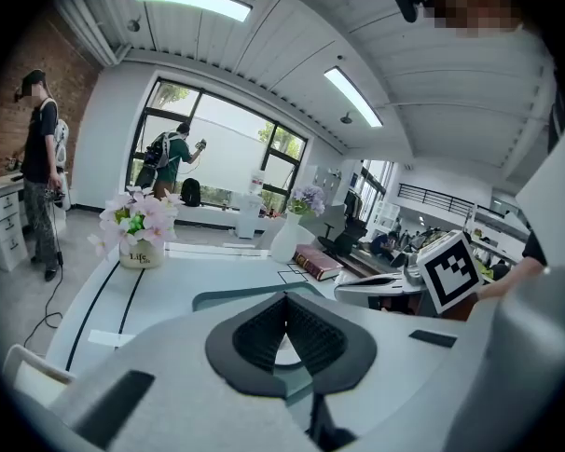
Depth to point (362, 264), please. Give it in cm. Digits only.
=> 272.9
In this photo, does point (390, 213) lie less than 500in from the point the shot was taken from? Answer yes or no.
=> Yes
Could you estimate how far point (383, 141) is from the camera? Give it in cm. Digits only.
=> 245.6
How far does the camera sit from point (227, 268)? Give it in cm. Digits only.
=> 41.0
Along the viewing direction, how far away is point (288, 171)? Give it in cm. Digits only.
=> 339.5
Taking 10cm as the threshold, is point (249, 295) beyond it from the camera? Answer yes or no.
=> Yes
